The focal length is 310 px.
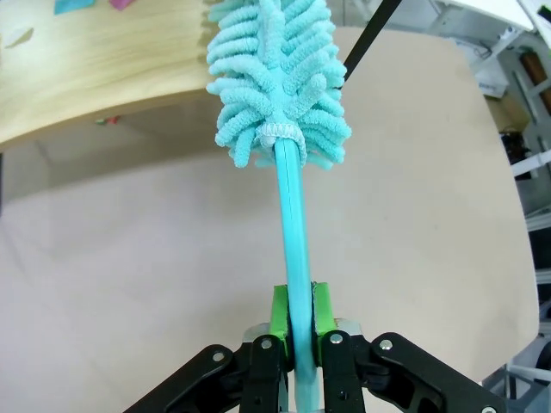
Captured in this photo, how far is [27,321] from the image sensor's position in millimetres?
268

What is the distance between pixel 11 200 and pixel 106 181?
0.142 m

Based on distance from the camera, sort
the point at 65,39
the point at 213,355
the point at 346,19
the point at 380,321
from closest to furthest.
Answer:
the point at 213,355, the point at 65,39, the point at 380,321, the point at 346,19

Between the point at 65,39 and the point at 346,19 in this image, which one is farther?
the point at 346,19

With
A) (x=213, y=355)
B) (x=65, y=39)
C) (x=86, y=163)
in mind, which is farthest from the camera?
(x=86, y=163)

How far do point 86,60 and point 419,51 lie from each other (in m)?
0.503

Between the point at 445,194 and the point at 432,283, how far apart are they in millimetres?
128

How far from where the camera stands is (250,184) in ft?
1.157

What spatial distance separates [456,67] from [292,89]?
51.9cm

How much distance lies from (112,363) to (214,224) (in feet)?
0.654

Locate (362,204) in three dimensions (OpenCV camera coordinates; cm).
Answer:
(10.2, -0.9, 37.6)

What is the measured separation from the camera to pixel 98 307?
0.293 metres

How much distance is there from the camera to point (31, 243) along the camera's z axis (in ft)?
0.941

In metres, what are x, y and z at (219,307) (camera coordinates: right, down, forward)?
(-0.064, 0.103, 0.321)

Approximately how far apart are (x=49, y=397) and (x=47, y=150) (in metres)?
0.309

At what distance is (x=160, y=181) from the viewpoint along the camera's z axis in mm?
333

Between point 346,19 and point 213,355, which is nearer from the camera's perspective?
point 213,355

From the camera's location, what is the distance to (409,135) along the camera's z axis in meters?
0.412

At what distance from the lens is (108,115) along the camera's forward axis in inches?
7.24

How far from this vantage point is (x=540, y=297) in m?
1.298

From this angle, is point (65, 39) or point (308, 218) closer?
point (65, 39)

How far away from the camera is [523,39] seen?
1.770 meters

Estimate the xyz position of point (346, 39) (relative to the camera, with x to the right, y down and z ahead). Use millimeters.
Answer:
(104, -268, 427)
